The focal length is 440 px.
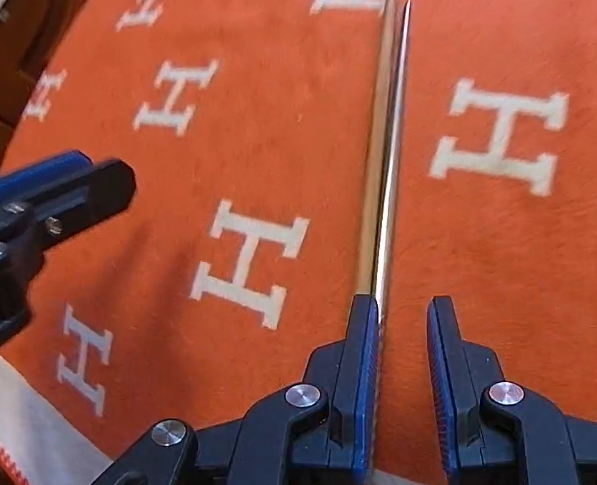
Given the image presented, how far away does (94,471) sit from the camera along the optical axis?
0.783 ft

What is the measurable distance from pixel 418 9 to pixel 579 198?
0.462 feet

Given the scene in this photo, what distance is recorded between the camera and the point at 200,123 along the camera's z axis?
0.263 m

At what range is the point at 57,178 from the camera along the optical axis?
163mm

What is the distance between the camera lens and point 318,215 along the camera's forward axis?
0.210 meters

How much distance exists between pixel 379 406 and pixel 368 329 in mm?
87

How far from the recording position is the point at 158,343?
0.236 m

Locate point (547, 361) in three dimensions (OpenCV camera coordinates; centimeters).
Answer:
(9.7, 5.1, 15.0)

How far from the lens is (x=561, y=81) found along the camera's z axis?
172 millimetres

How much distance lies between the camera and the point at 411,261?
0.185 m

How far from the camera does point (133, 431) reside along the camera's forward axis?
231 mm

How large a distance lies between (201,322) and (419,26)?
19.9 cm

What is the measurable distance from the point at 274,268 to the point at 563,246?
0.439ft

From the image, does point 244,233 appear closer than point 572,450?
No

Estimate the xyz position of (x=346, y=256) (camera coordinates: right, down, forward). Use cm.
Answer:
(2.2, 0.6, 19.9)

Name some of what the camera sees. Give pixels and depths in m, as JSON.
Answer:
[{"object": "orange H-patterned cloth", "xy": [523, 15], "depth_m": 0.188}]

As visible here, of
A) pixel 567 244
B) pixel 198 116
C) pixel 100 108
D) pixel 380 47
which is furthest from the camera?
pixel 100 108

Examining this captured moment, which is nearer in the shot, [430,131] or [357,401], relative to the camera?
[357,401]
